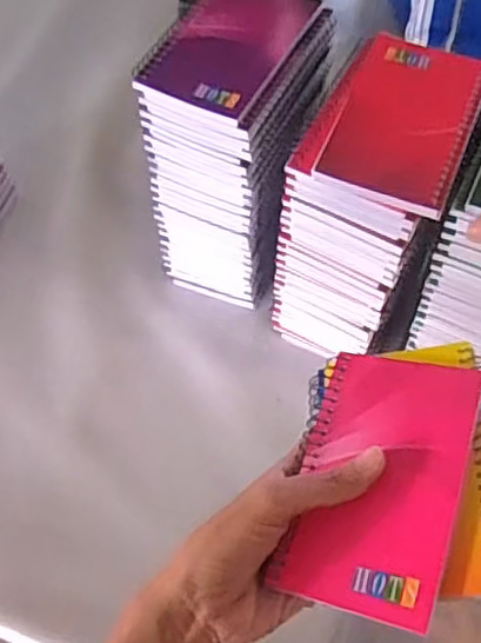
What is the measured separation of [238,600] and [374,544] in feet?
0.229

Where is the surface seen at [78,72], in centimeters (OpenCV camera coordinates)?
(-17.3, -26.6, 78.9)

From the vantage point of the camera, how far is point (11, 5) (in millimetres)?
827

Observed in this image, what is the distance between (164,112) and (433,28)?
14.59 inches

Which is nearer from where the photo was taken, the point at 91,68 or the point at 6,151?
the point at 6,151

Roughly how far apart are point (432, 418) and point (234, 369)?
286mm

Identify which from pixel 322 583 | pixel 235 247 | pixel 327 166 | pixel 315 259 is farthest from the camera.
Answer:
pixel 235 247

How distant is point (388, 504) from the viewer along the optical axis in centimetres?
35.0

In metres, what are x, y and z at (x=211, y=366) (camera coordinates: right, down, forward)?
(-0.025, 0.039, 0.629)

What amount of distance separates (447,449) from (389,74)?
254mm

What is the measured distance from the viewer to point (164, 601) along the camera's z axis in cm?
33.2

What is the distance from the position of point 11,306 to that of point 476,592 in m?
0.472

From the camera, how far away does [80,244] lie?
68.1 cm

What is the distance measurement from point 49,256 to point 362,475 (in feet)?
1.391

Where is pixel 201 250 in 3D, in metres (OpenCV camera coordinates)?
(-0.033, -0.060, 0.618)

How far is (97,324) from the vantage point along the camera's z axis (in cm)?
64.5

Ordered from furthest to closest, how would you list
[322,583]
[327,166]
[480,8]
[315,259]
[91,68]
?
[91,68] → [480,8] → [315,259] → [327,166] → [322,583]

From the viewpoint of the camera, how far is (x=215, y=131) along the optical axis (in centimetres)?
48.2

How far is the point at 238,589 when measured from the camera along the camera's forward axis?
33.6 cm

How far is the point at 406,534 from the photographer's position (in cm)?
34.0

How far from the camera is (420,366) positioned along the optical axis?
377 mm

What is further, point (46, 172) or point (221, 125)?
point (46, 172)
